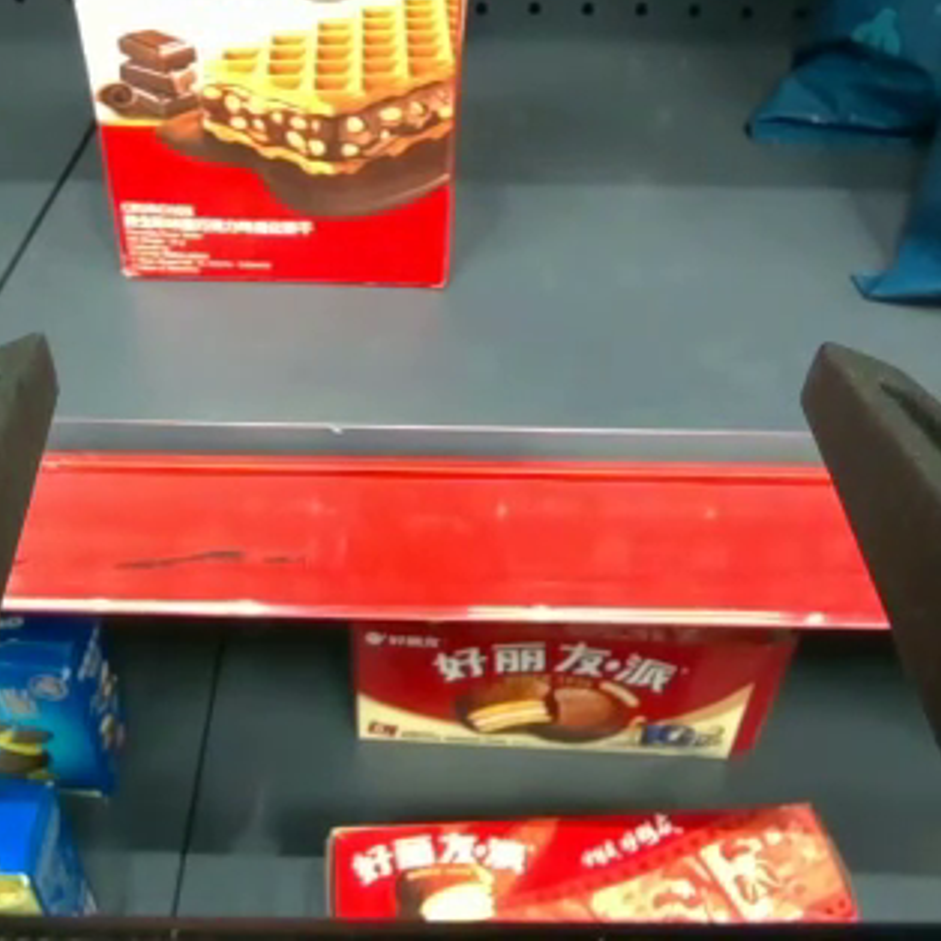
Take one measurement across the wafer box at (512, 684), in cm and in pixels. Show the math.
Real span ≈ 25.4 cm
Endpoints: (356, 679), (775, 695)
Apparent span = √((775 − 356)² + (695 − 679)²) = 419 px
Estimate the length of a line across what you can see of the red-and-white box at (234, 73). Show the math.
Real span ≈ 9.1 cm
Endpoints: (91, 73), (457, 73)
Apparent span = 457 − 91 = 366 px
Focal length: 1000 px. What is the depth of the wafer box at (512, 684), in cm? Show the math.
Depth = focal length × real span / apparent span = 1000 × 25.4 / 419 = 60.6 cm
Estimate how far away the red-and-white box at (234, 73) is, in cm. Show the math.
Depth = focal length × real span / apparent span = 1000 × 9.1 / 366 = 24.9 cm
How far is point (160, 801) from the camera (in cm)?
59.4
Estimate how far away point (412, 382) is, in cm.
25.5
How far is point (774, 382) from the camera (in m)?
0.26
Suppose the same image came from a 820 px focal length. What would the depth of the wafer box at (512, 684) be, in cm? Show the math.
Depth = focal length × real span / apparent span = 820 × 25.4 / 419 = 49.7 cm
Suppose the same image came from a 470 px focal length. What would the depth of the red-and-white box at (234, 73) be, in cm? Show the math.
Depth = focal length × real span / apparent span = 470 × 9.1 / 366 = 11.7 cm
